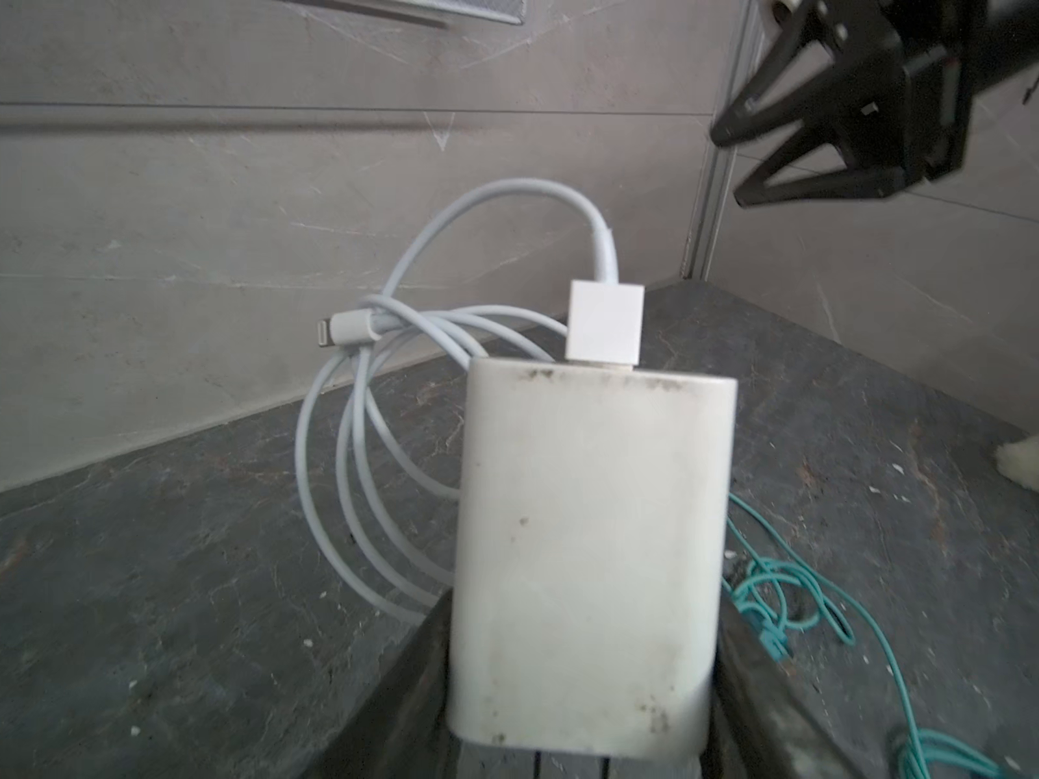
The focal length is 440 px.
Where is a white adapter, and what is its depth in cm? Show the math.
Location: (593, 450)
Opposite edges: (457, 548), (721, 570)
Span in pixels = √((721 - 457)² + (570 - 548)²) = 265 px
Real span ≈ 4.3 cm
Depth = focal length × real span / span in pixels = 440 × 4.3 / 265 = 7.1 cm
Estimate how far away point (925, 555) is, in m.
0.33
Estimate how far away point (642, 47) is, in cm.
52.3
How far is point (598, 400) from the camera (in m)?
0.07
